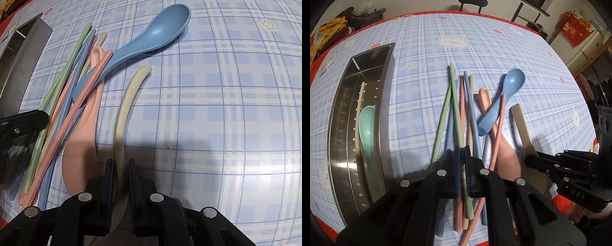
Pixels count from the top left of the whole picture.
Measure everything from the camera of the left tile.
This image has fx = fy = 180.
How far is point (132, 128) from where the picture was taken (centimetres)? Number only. 14.1
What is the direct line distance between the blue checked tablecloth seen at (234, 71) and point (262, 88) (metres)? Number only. 0.028
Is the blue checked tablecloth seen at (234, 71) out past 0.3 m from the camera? no
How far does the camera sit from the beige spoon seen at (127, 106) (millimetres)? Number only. 141
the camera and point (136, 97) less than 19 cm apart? yes
